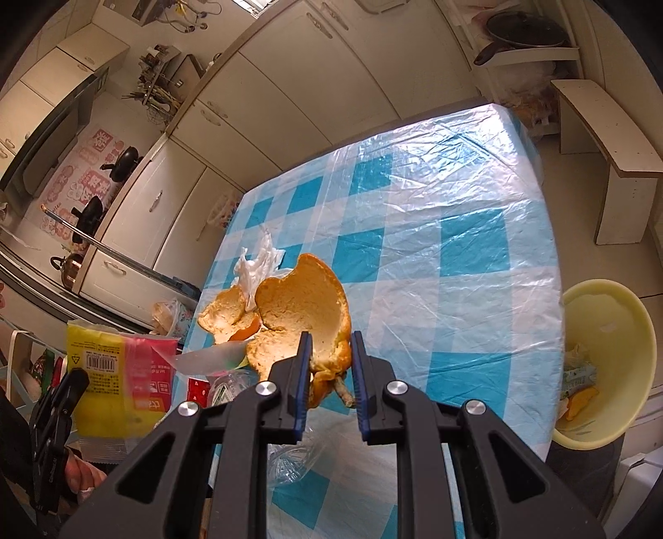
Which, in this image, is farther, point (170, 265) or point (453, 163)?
point (170, 265)

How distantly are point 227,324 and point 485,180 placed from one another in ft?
1.086

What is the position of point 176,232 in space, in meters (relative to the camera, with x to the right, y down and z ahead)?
(-0.839, -0.244, 1.176)

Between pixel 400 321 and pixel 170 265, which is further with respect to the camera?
pixel 170 265

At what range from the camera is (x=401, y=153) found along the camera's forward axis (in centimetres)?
26.2

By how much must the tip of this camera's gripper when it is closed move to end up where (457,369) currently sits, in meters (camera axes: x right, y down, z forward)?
(0.079, 0.022, 0.011)

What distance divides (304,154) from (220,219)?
1.779 ft

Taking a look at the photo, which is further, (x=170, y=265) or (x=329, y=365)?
(x=170, y=265)

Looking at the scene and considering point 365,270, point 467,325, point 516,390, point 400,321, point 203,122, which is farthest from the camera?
point 203,122

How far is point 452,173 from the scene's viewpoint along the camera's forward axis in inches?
8.12

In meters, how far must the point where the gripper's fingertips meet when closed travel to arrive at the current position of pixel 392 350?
0.066

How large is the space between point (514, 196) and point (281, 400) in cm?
21.0

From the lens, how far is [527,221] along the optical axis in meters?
0.145

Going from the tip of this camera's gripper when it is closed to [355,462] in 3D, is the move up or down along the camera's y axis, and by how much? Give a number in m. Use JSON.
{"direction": "down", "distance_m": 0.097}

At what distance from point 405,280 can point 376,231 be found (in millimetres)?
64

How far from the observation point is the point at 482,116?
0.206 metres

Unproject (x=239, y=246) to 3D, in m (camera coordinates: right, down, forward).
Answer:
(-0.155, -0.053, 0.406)

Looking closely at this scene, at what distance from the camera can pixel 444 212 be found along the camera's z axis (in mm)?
197

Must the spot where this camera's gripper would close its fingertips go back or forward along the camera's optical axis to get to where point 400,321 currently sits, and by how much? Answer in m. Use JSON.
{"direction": "forward", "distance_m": 0.054}

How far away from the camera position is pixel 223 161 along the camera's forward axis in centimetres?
129.4

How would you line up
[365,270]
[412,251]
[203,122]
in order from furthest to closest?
[203,122]
[365,270]
[412,251]

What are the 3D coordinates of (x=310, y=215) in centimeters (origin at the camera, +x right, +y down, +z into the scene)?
(-2.7, -7.9, 31.6)

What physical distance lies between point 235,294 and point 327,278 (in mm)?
213

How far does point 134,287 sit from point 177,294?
23.8 cm

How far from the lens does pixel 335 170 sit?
0.329 meters

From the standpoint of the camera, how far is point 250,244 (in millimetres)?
385

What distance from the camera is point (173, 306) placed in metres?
0.988
